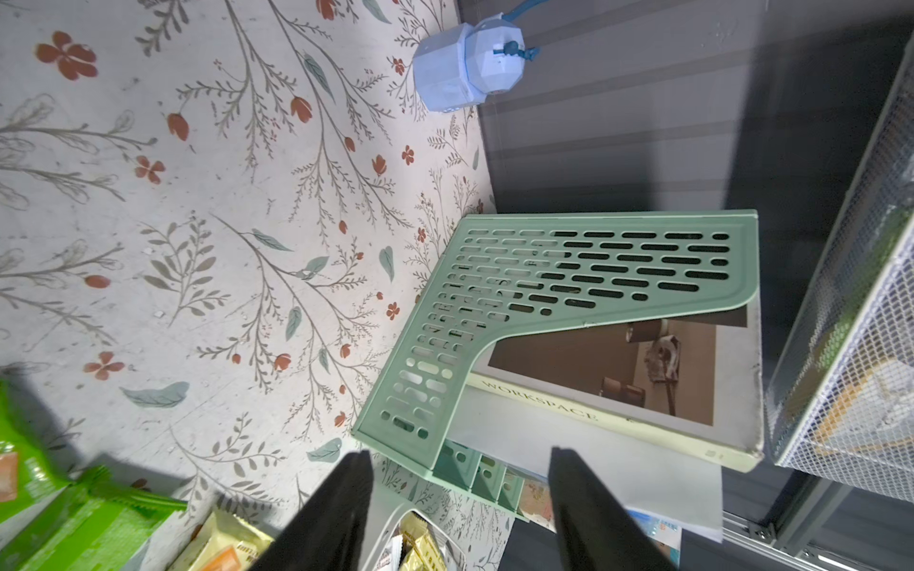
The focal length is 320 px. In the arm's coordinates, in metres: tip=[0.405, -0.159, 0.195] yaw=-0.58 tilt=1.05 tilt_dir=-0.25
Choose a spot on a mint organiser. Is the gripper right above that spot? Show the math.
Mint organiser: pixel (528, 274)
Spot straight below the gripper: (196, 350)
Gap right in the picture ≈ 0.226 m
Gap up in the picture ≈ 0.019 m
Picture right, in the arm's axes = (cos(yaw), sin(yaw)) = (cos(-0.58), sin(-0.58)) = (0.836, -0.548)
Picture up, in the arm's axes = (-sin(yaw), cos(yaw)) = (0.548, 0.836)
Move = gap right × picture right + gap up × picture up = 0.226 × (0.836, -0.548) + 0.019 × (0.548, 0.836) = (0.199, -0.108) m
Target = tip + move = (0.405, -0.159) + (0.199, -0.108) = (0.604, -0.267) m
Length of the move = √(0.199² + (-0.108)²) = 0.226 m
Lined up (within 0.02 m)? 0.226 ≥ 0.02, so no
